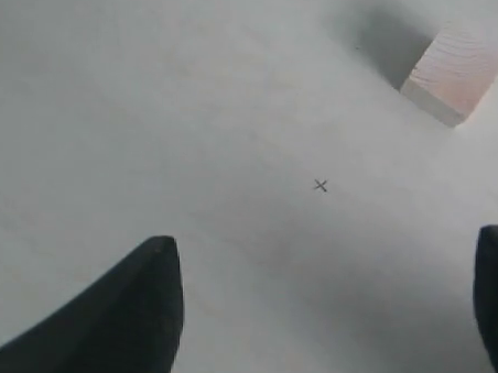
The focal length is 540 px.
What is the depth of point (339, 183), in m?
0.320
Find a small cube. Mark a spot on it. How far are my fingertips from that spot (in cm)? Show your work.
Where the fingertips would meet: at (325, 273), depth ≈ 12.0 cm
Small cube: at (458, 67), depth ≈ 28.6 cm
Ahead = object depth − fingertip depth = 28.6 − 12.0 = 16.6 cm
Right of the fingertips ≈ 7.2 cm
Down from the fingertips ≈ -6.2 cm
Distance = √(ahead² + right² + down²) = √(16.6² + 7.2² + (-6.2)²) = 19.1 cm
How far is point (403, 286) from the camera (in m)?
0.309
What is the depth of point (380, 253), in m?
0.313
